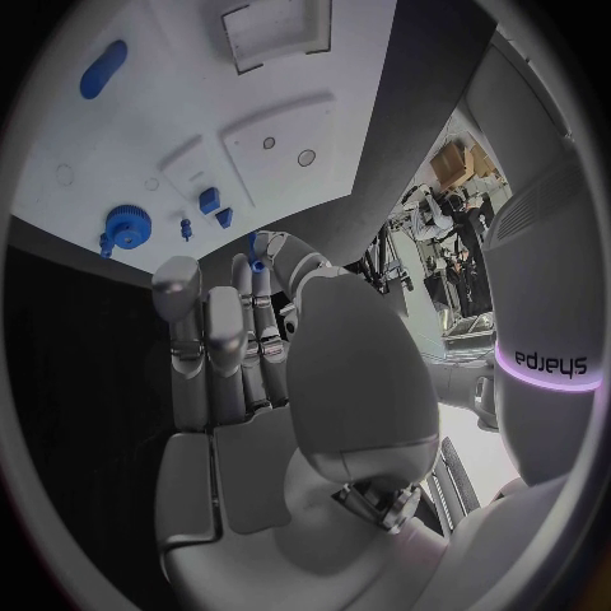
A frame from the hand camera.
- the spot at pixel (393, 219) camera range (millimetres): 2393
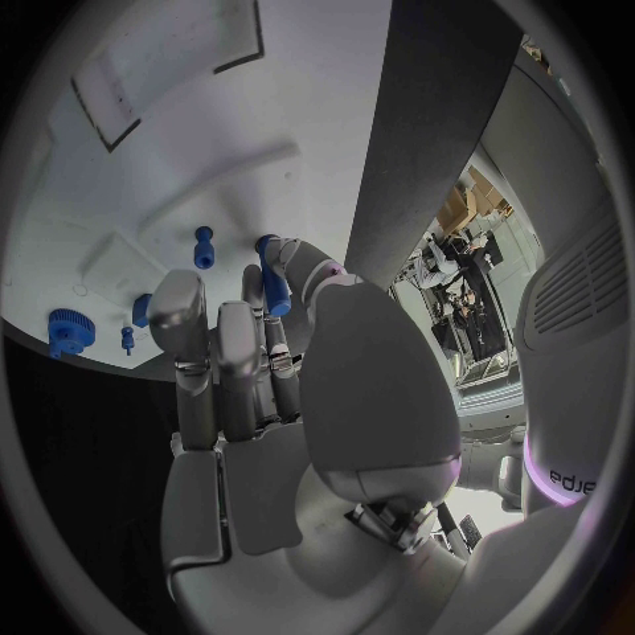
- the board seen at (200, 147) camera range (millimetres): 63
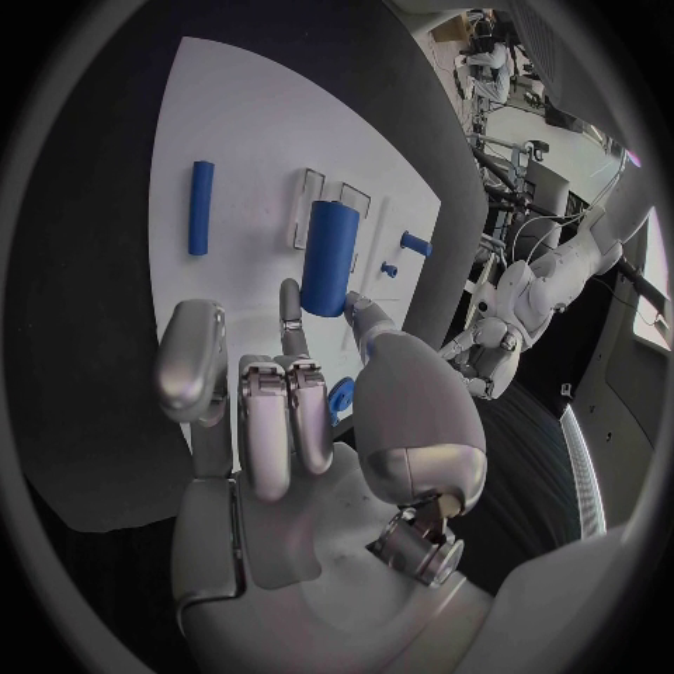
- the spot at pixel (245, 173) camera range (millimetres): 112
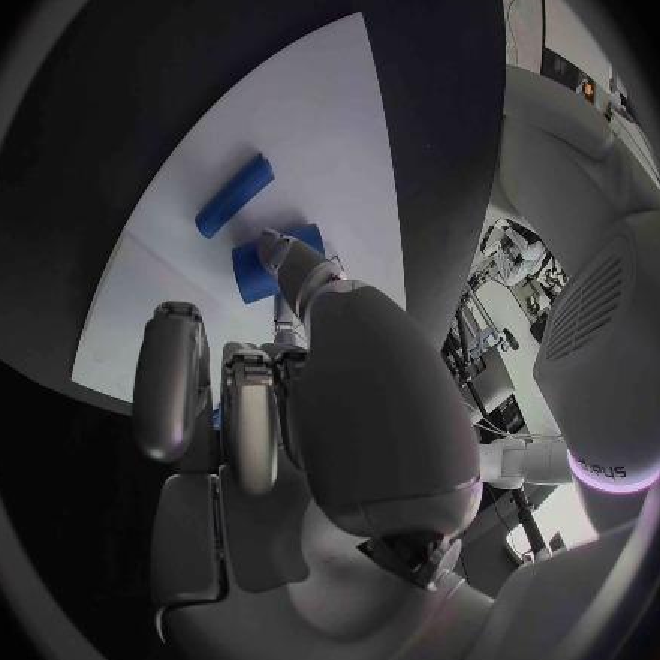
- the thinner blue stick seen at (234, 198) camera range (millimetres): 92
